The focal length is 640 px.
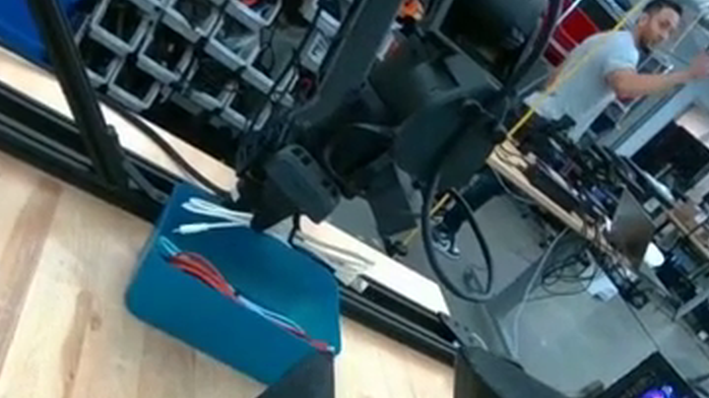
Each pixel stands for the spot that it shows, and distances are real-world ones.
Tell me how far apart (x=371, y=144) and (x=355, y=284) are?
0.33m

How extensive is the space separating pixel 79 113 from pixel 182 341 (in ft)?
0.71

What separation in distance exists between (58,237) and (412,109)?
0.31 meters

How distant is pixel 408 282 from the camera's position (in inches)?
35.60

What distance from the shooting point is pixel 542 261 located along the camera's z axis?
3.23 m

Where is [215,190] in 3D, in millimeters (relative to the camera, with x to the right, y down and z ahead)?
(-157, -9, 713)

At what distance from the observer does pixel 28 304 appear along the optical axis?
1.467ft

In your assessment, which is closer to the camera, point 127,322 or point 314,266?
point 127,322

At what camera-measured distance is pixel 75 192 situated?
0.58 metres

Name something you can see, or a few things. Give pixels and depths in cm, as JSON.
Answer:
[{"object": "bin", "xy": [233, 308], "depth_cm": 50.8}]

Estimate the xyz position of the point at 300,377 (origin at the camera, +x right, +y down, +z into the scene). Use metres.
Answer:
(-0.008, 0.026, 0.089)

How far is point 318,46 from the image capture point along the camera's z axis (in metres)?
2.26

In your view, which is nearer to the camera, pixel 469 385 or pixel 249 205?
pixel 469 385

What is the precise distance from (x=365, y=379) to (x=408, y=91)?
0.34 meters

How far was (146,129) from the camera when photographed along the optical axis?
73.6 centimetres

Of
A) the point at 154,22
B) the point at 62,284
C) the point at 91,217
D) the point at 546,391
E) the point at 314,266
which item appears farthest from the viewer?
the point at 154,22

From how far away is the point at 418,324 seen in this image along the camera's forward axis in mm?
816

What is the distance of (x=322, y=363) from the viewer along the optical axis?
9.8cm
